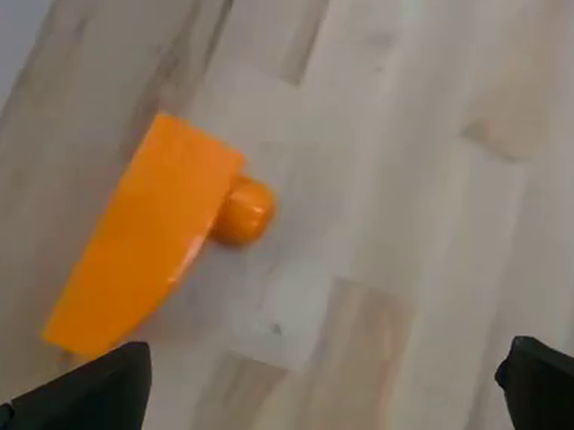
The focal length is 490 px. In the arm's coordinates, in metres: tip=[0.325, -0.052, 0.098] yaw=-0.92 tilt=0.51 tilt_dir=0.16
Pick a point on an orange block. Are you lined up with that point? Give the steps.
Orange block: pixel (184, 198)
Going straight down, the gripper lands at: (242, 340)
Gap right in the image: about -0.028 m
Gap up in the image: about 0.055 m
Image right, in the arm's axes = (cos(yaw), sin(yaw)) = (cos(-0.92), sin(-0.92)) = (0.606, -0.796)
Image up, in the arm's axes = (-sin(yaw), cos(yaw)) = (0.796, 0.606)
Move = gap right * image right + gap up * image up = -0.028 * (0.606, -0.796) + 0.055 * (0.796, 0.606) = (0.027, 0.056) m
Target = tip + move = (0.325, -0.052) + (0.027, 0.056) = (0.352, 0.004) m
Distance to move = sqrt(0.027^2 + 0.056^2) = 0.062 m
Lined up (within 0.02 m)? 0.062 >= 0.02, so no
